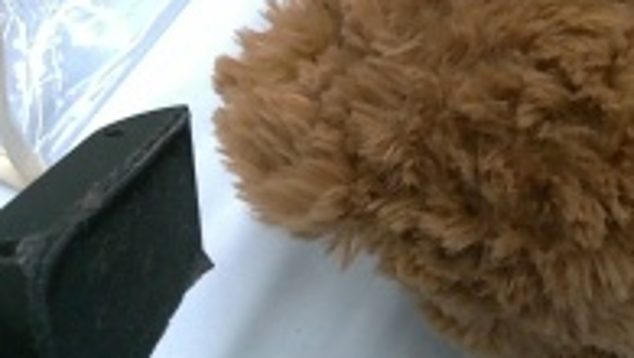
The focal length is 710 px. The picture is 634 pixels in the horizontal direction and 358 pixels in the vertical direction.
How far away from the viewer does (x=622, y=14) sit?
106 mm

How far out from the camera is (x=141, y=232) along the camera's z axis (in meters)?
0.08

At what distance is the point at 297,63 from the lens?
0.466 feet

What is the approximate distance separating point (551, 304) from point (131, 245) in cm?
7.2

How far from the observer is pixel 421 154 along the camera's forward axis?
125mm

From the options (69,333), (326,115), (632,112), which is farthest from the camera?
(326,115)

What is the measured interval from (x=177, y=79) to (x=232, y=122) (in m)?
0.15

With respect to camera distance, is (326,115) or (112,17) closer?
(326,115)

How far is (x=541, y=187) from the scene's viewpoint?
11.3cm

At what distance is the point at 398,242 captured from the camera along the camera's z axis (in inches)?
5.32

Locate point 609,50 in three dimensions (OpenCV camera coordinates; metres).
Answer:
(0.046, -0.020, 0.105)

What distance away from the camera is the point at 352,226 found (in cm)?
14.1

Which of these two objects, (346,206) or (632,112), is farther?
(346,206)

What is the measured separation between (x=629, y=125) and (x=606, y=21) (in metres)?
0.02

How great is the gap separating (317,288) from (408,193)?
10.6cm

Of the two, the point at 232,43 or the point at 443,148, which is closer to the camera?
the point at 443,148

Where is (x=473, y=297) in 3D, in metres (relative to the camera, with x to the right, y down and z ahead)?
(0.029, 0.022, 0.132)

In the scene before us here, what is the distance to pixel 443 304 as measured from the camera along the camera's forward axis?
0.14m

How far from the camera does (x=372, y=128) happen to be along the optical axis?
0.423ft

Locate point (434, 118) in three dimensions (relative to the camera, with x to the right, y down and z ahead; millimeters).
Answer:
(20, -10, 121)

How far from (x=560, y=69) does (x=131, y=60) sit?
8.98 inches

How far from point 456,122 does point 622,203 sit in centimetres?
3.0

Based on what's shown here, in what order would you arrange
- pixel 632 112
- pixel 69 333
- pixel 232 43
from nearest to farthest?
pixel 69 333 < pixel 632 112 < pixel 232 43
